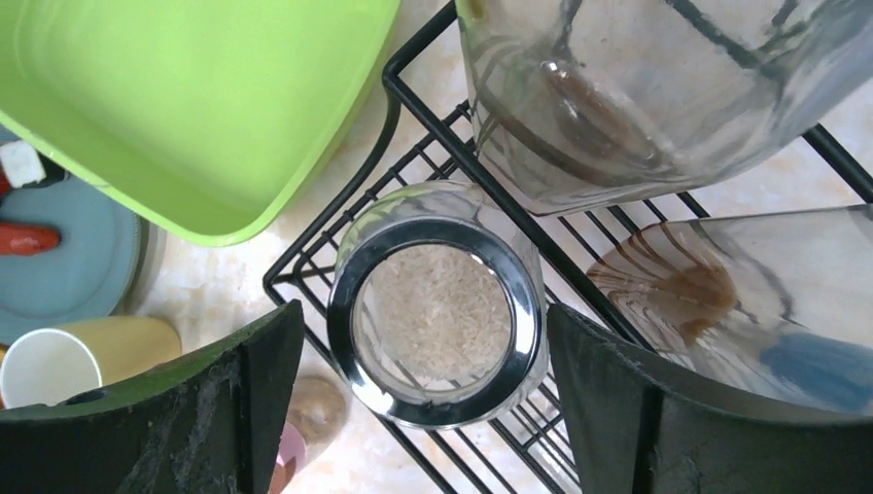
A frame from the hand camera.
Looking at the jar @ x=438, y=301, how wide is it, in inches? Just the number.
Answer:
2.7
Could you estimate how far the jar @ x=438, y=301 is from the camera, in inches? Just the number.
Answer:
5.7
What's the camera depth reading for the rack, in inches? Just the number.
Answer:
15.1
